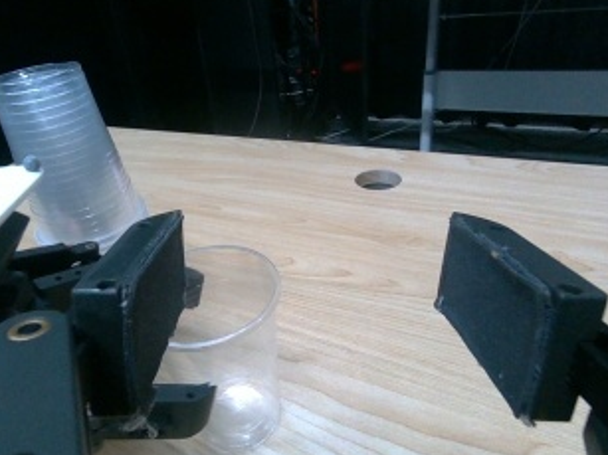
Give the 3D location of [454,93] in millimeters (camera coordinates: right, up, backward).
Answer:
(570, 510, -1681)

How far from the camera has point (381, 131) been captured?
215.4cm

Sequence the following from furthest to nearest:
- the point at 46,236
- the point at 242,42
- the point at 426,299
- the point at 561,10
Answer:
the point at 561,10, the point at 242,42, the point at 426,299, the point at 46,236

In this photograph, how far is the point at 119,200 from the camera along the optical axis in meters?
0.25

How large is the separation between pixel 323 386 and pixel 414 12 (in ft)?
6.73

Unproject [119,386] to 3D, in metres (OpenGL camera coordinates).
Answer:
(-0.031, -0.027, -0.070)

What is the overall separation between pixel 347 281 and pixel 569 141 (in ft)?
6.36

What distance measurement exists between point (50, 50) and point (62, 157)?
1.30 m

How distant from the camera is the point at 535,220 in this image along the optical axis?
39.0cm

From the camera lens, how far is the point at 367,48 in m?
1.60

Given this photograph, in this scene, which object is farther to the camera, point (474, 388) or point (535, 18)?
point (535, 18)

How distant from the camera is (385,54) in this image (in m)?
2.10

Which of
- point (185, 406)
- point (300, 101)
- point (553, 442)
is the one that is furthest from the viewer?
point (300, 101)

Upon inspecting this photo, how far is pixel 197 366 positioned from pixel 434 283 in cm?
20.9

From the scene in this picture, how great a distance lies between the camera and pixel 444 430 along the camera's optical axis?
233mm

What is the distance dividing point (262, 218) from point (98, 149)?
20.9 cm

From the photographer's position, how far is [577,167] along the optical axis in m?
0.47

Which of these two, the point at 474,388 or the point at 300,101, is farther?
the point at 300,101

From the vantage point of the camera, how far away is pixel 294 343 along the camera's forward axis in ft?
0.95

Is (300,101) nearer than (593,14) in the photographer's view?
No

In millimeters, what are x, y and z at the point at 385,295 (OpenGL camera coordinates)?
(59, -50, -323)

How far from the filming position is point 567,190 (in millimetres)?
428

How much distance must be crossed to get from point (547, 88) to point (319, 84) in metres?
1.00
